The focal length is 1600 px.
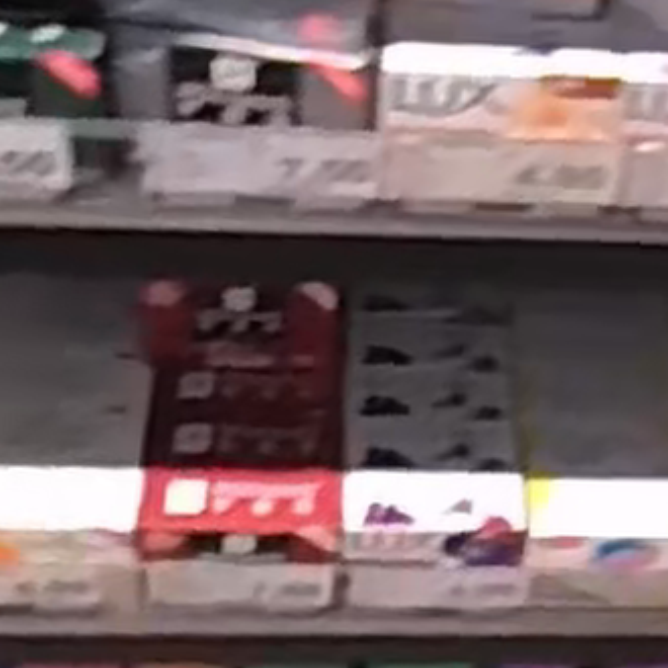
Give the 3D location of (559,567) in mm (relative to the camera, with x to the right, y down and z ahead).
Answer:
(113, 117, 797)

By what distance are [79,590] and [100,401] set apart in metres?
0.09

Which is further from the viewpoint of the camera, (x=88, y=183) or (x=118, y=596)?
(x=118, y=596)

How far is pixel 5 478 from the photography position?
0.78 m

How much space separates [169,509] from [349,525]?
0.09 metres

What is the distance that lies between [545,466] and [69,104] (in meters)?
0.33

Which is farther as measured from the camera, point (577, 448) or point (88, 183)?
point (577, 448)

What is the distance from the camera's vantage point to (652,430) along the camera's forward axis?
83.7 centimetres

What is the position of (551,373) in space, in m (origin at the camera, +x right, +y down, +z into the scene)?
(0.116, 0.021, 0.851)

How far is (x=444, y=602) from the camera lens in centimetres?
80.9

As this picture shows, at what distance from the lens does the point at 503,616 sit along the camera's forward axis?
82.1 centimetres

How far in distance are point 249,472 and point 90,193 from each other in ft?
0.68

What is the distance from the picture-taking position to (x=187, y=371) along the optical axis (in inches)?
32.81

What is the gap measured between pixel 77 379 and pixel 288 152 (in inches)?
10.38

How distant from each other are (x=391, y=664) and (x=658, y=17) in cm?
44.6

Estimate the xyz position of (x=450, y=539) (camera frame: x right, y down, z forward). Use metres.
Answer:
(0.057, 0.100, 0.783)

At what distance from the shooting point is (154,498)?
2.552ft

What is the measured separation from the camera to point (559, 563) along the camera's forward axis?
79.6 centimetres

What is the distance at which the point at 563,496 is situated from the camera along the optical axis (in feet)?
2.60

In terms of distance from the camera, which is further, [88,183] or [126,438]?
[126,438]

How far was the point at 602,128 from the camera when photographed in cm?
60.6
